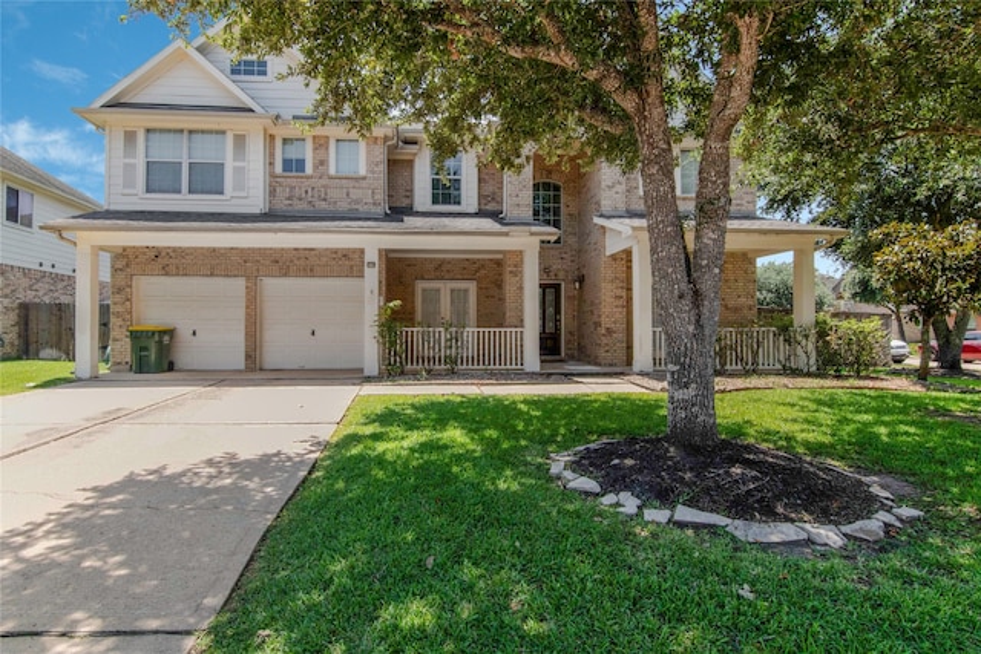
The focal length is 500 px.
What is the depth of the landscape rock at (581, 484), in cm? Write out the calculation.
Endpoints: (566, 483), (601, 492)
Physical span ≈ 27.6 cm
Span in pixels = √((601 - 566)² + (492 - 483)²) = 36 px
Distance = focal length × physical span / span in pixels = 500 × 27.6 / 36 = 383.3 cm
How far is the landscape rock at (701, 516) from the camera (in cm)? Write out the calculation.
Endpoints: (672, 513), (729, 524)
Physical span ≈ 37.6 cm
Span in pixels = √((729 - 672)² + (524 - 513)²) = 58 px
Distance = focal length × physical span / span in pixels = 500 × 37.6 / 58 = 324.1 cm
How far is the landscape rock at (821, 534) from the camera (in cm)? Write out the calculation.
Endpoints: (796, 525), (846, 542)
Physical span ≈ 32.6 cm
Span in pixels = √((846 - 796)² + (542 - 525)²) = 53 px
Distance = focal length × physical span / span in pixels = 500 × 32.6 / 53 = 307.5 cm
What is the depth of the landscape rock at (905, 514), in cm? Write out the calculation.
Endpoints: (891, 510), (922, 518)
Physical span ≈ 21.6 cm
Span in pixels = √((922 - 891)² + (518 - 510)²) = 32 px
Distance = focal length × physical span / span in pixels = 500 × 21.6 / 32 = 337.5 cm
